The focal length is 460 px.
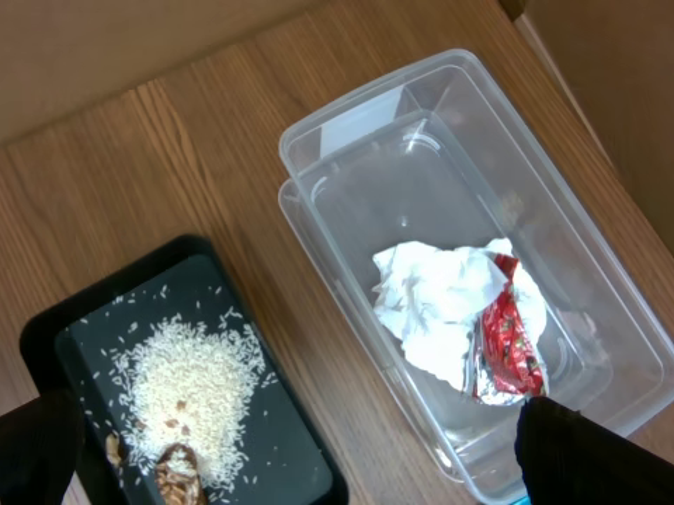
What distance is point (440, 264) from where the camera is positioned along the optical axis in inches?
16.58

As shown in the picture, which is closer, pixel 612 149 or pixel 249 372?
pixel 249 372

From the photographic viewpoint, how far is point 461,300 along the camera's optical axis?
1.348ft

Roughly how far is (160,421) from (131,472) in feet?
0.16

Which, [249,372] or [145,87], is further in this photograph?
[145,87]

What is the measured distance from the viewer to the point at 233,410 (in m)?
0.41

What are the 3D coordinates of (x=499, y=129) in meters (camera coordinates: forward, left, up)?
(0.400, -0.137, 0.105)

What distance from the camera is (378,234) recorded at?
45.7 centimetres

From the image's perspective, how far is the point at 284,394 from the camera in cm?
41.4

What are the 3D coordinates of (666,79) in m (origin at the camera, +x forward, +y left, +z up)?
(0.426, -0.292, 0.155)

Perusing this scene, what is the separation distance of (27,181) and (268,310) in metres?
0.28

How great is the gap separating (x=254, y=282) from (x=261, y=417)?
0.407 ft

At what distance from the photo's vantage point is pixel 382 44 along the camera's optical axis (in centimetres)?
50.2

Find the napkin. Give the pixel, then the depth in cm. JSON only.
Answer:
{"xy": [434, 303], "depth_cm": 41.0}

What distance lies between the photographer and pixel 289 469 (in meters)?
0.40

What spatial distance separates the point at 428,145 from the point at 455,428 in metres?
0.28

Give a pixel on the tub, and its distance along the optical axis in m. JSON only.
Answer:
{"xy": [455, 167], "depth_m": 0.479}

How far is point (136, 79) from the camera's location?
1.485 feet

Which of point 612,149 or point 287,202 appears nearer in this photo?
point 287,202

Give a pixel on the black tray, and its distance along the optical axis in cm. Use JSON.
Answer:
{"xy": [82, 344], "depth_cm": 40.4}
